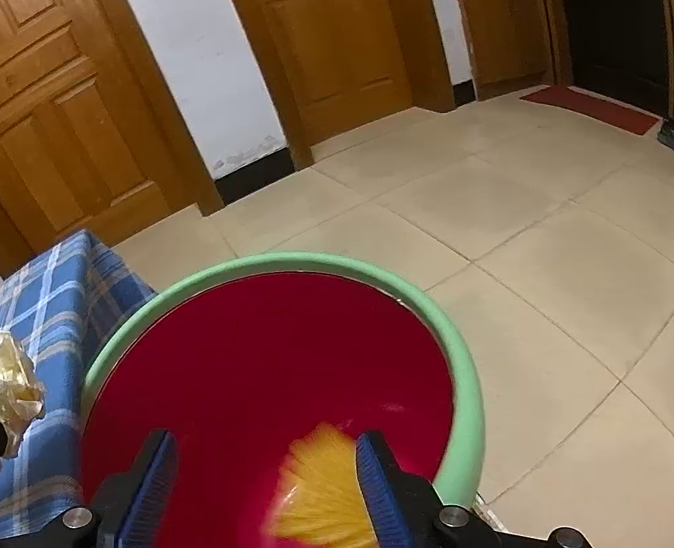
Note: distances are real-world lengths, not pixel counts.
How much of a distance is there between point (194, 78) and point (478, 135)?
1195 mm

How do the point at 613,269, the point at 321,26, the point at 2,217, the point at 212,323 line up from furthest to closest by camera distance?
the point at 321,26 → the point at 2,217 → the point at 613,269 → the point at 212,323

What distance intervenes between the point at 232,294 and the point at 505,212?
1.11m

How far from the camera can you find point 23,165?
1296 millimetres

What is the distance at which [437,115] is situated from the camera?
6.409 feet

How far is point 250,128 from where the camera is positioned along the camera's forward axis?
1554mm

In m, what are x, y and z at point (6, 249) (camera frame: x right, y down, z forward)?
(-1.344, -0.156, 1.281)

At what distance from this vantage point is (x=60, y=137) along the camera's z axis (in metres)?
1.34

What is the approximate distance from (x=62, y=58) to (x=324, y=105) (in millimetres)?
1210

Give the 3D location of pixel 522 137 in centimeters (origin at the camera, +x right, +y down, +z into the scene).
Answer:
(83.1, -61.7, 159.7)

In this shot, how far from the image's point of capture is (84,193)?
150.0cm

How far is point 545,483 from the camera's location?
0.56 m

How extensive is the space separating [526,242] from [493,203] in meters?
0.23

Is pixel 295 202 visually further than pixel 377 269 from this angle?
Yes

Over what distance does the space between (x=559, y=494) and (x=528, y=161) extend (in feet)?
4.07

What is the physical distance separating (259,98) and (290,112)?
0.496 feet

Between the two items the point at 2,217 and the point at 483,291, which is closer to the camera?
the point at 483,291

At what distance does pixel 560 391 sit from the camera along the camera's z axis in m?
0.69

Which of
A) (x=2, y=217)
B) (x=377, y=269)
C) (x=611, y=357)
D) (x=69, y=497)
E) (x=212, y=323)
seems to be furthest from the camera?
(x=2, y=217)

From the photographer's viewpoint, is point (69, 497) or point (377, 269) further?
point (377, 269)

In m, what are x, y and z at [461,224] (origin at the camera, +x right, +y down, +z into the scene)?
(0.374, -0.153, 1.184)

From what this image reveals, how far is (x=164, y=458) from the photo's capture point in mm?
90

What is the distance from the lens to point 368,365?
11.23 inches
